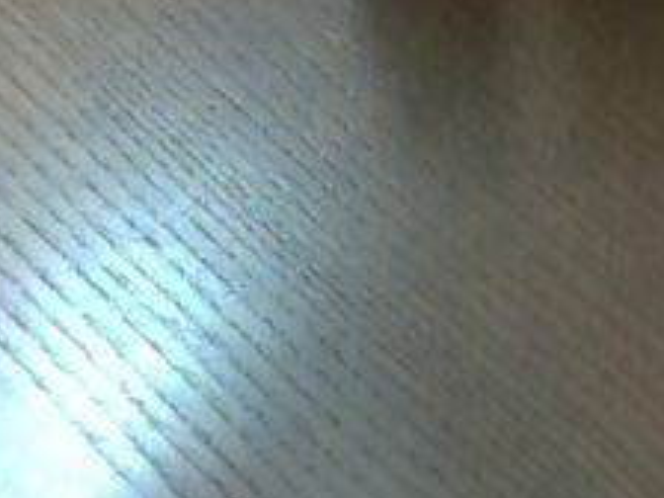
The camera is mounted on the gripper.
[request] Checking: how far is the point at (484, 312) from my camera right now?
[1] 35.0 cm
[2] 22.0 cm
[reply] [2] 22.0 cm
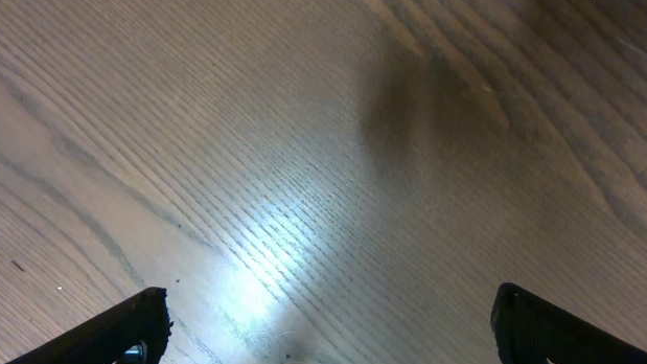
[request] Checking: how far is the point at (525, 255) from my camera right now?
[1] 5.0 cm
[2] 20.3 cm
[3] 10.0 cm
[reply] [2] 20.3 cm
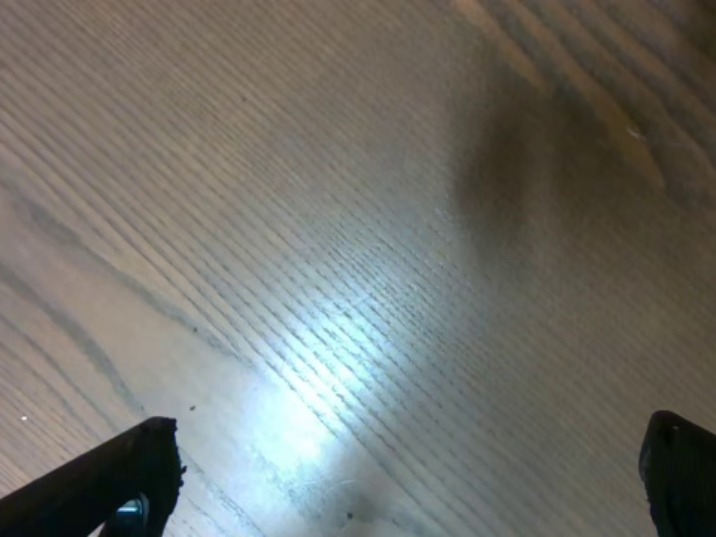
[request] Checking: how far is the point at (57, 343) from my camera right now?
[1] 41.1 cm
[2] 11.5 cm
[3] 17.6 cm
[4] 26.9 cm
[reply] [4] 26.9 cm
